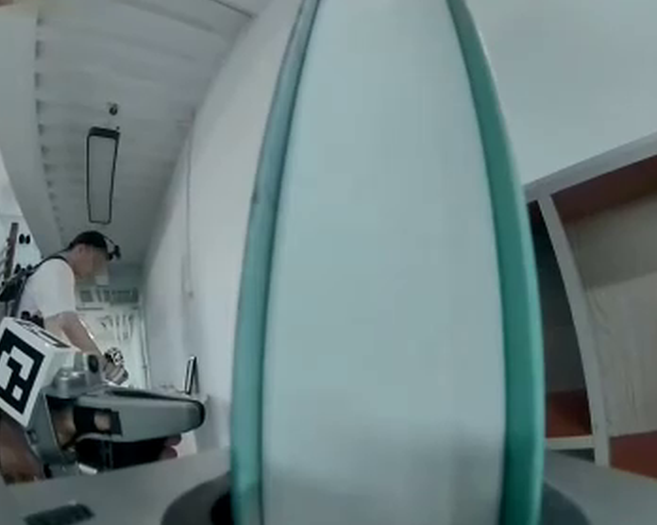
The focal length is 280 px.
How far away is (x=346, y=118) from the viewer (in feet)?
0.274

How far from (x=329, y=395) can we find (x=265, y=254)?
38 mm

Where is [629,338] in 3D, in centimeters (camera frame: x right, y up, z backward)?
(31.9, -7.6, -19.6)

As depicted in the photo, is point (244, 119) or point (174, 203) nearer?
point (244, 119)

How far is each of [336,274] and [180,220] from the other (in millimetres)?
2096

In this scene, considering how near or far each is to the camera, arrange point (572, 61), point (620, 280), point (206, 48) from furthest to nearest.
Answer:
point (206, 48), point (572, 61), point (620, 280)

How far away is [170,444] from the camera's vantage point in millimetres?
231

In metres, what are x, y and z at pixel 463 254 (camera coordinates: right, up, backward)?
(0.034, 0.003, -0.067)

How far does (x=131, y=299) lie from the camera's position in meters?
4.626

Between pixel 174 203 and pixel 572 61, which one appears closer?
pixel 572 61

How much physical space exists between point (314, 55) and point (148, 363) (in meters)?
4.684

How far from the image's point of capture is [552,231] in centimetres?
18.6

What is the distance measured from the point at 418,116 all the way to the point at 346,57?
3.7 centimetres

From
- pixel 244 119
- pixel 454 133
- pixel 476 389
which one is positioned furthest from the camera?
pixel 244 119

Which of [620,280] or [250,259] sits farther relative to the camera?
[620,280]

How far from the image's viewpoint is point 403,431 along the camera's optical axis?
0.185 feet

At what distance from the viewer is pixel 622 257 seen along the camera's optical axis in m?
0.211

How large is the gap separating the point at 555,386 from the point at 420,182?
351mm

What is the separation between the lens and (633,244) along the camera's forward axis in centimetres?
20.2

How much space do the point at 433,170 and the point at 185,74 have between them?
2.126 m

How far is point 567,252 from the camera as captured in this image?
17.5 cm

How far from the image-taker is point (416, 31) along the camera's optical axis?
94 mm

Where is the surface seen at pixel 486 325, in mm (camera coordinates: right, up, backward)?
(38, -15, -61)
